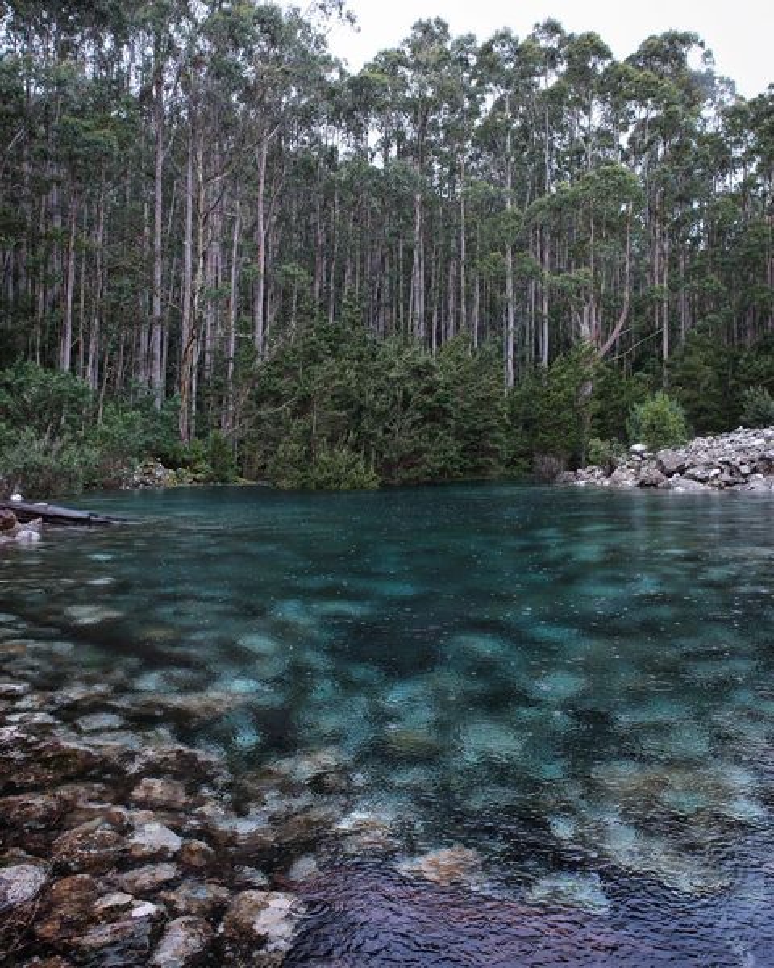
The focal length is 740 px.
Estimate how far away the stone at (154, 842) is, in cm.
193.1
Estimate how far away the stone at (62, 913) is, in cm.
164.0
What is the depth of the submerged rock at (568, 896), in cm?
174.2
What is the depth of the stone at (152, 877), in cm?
177.2
